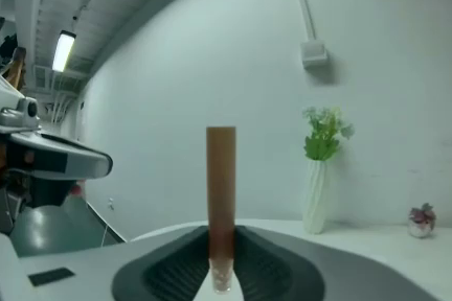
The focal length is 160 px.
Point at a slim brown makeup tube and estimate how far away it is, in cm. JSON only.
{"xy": [220, 191], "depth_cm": 9.1}
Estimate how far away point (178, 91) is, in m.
0.856
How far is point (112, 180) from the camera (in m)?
1.369
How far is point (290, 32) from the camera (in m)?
0.529
